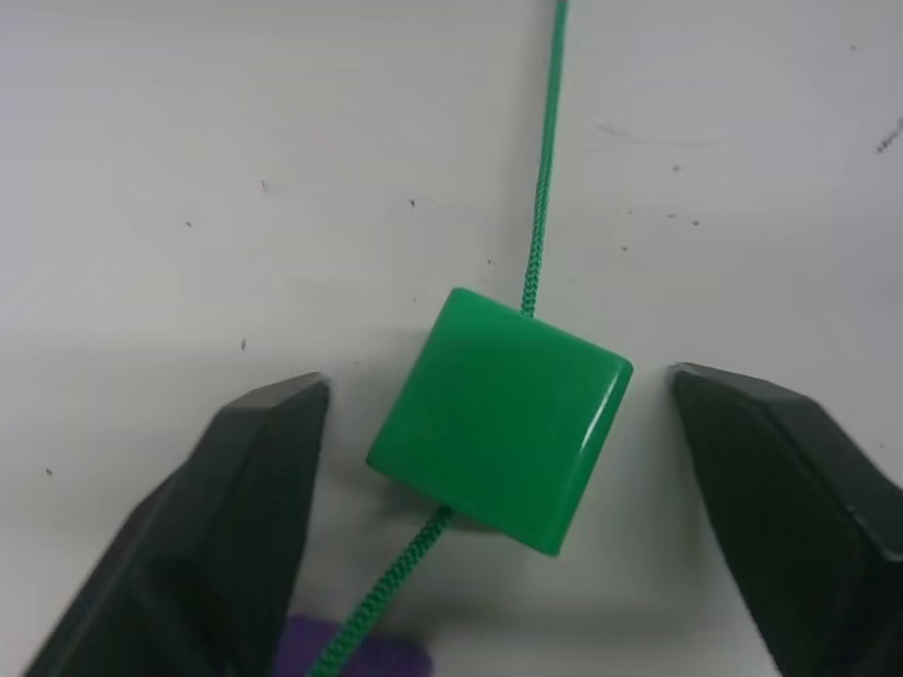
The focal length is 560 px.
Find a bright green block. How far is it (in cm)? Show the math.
Position in the image: (497, 426)
Endpoints: (460, 510), (549, 326)
Size in pixels = √((549 - 460)² + (510 - 326)²) = 204 px
Physical size ≈ 2.9 cm
Distance = focal length · physical size / size in pixels = 560 · 2.9 / 204 = 8.0 cm
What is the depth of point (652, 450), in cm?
9.8
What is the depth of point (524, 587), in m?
0.091
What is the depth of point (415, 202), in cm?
11.0
